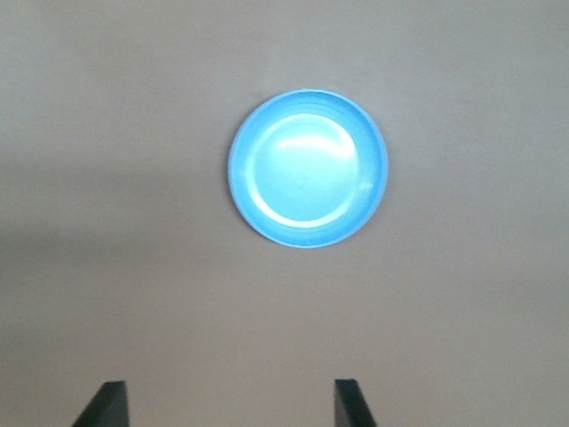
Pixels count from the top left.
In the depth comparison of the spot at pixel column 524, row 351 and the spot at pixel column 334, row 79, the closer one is the spot at pixel column 334, row 79.
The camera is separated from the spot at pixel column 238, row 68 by 57.3 centimetres.
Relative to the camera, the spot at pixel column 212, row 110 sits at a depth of 57.7 centimetres.
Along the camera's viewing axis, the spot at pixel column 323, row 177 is 60.1 centimetres out.
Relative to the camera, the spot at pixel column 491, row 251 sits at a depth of 65.4 centimetres.
